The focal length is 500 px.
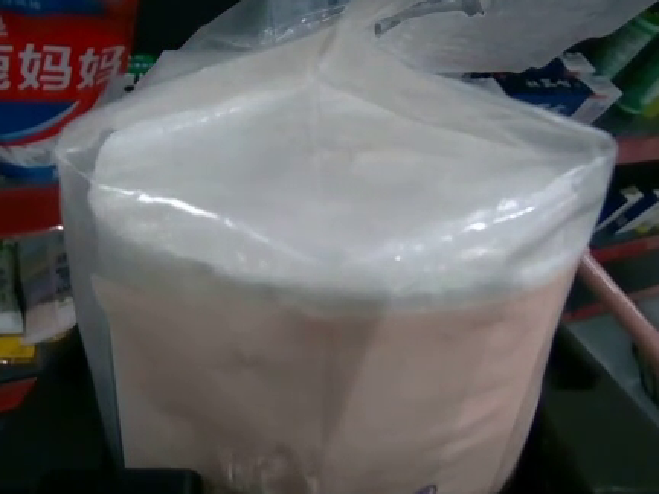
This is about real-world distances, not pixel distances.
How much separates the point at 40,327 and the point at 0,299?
6.7cm

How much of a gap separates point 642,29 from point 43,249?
0.840m

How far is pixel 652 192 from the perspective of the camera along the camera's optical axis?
1.103 meters

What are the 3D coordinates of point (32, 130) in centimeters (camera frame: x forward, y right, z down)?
(32.1, -20.2, -7.9)

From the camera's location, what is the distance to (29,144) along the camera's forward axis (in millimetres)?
328

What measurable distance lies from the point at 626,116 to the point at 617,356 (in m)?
1.091

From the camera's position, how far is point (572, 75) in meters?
0.665

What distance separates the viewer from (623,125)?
0.738 m

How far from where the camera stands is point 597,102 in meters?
0.669

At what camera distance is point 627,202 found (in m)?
1.093

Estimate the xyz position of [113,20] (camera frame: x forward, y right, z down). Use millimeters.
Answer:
(292, -131, -137)

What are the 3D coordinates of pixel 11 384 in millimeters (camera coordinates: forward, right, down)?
(634, -432, 188)

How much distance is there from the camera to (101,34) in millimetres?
298

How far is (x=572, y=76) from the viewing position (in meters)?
0.662

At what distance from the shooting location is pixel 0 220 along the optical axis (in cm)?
35.2
